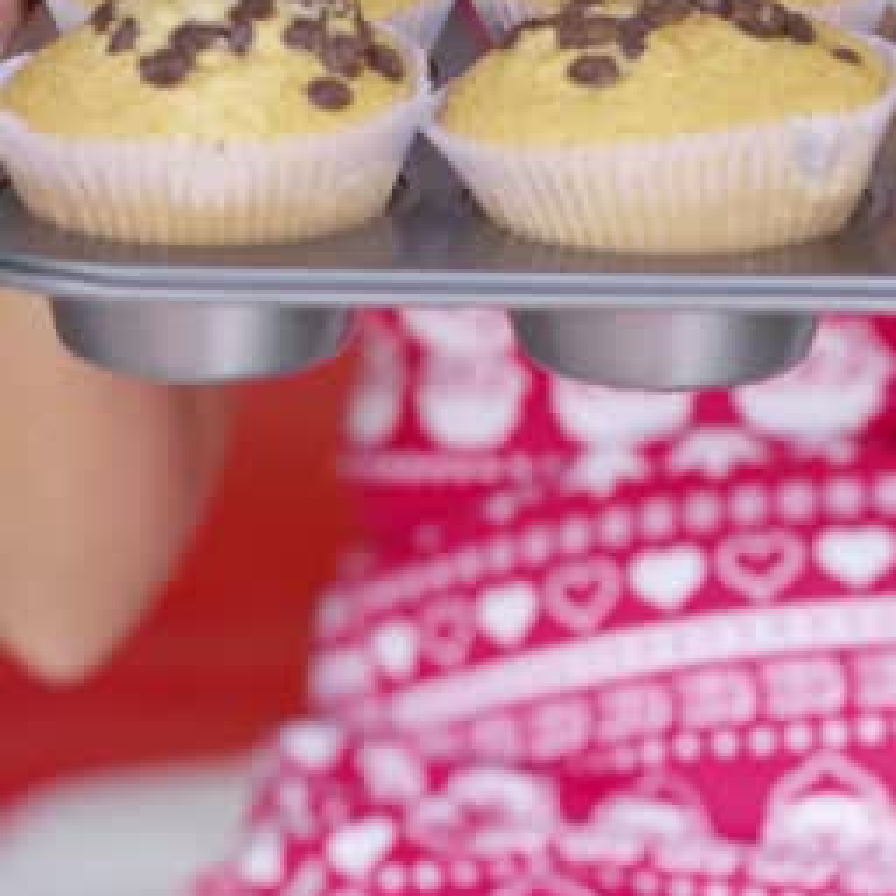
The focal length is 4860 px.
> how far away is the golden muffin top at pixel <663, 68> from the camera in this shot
76.7 cm
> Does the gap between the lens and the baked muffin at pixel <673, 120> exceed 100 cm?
No
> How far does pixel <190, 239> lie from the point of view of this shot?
76.1 cm
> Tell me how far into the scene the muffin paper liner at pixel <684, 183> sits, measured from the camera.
76.1 cm
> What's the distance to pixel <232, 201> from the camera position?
75.9 cm
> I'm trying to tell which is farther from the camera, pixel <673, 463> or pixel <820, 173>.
Pixel <673, 463>
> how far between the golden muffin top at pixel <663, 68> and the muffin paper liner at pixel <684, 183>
2.0 cm
